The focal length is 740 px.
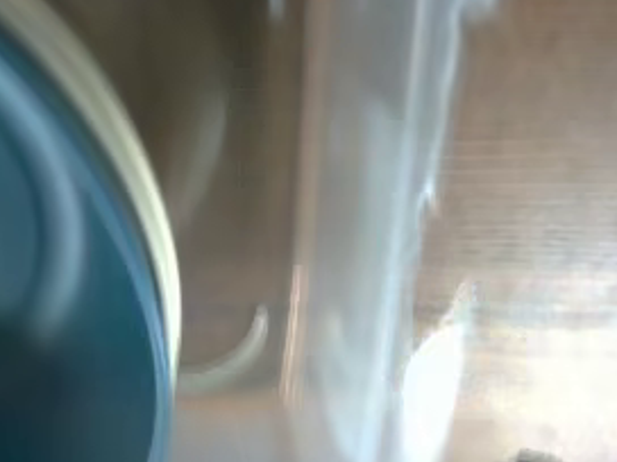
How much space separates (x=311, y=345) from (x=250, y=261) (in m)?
0.036

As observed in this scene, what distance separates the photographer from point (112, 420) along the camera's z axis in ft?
0.531

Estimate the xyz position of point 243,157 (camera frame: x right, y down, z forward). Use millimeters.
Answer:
(-19, -21, 207)

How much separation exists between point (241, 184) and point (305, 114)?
0.089 ft

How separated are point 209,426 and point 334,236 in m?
0.083

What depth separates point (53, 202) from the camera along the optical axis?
0.567ft

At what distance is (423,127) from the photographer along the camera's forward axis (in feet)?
0.683

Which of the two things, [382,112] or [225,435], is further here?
[225,435]

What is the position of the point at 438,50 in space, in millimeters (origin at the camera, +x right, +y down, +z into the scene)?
(34, -48, 199)

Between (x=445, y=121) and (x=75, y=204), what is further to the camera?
(x=445, y=121)

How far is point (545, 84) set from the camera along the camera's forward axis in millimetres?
206

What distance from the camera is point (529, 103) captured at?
0.681 feet

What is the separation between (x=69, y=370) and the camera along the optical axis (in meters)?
0.181

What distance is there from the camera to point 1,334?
189 millimetres

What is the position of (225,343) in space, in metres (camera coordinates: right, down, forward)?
(-0.027, 0.036, 0.234)

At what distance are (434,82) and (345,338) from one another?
8.5cm

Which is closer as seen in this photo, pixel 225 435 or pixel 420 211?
pixel 420 211

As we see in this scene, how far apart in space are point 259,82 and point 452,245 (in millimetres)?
76

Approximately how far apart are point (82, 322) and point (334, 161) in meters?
0.082

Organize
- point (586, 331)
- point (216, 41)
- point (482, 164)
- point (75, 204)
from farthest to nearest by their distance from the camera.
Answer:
point (586, 331) → point (482, 164) → point (216, 41) → point (75, 204)

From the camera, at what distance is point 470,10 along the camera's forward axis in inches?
7.69

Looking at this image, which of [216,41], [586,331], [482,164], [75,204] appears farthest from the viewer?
[586,331]

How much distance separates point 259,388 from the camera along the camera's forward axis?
0.244m
